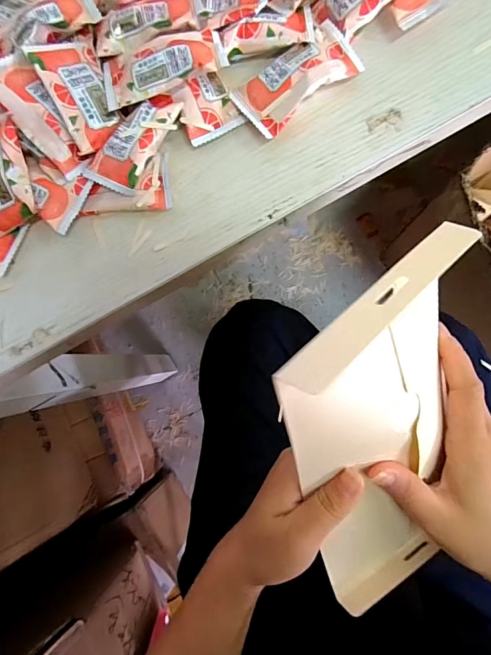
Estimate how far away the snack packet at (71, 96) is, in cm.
23.7
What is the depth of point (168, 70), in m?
0.23
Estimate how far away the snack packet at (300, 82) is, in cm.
24.2
